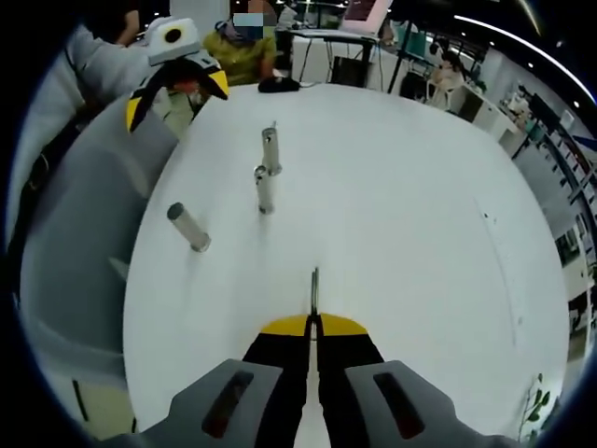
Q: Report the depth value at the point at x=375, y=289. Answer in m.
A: about 0.192 metres
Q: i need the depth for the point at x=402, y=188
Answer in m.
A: about 0.271 metres
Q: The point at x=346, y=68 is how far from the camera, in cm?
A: about 176.9 centimetres
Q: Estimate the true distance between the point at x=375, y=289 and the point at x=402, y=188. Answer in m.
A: about 0.165 metres
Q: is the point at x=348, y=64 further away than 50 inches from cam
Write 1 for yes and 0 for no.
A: 1
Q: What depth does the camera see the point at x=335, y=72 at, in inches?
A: about 64.0 inches
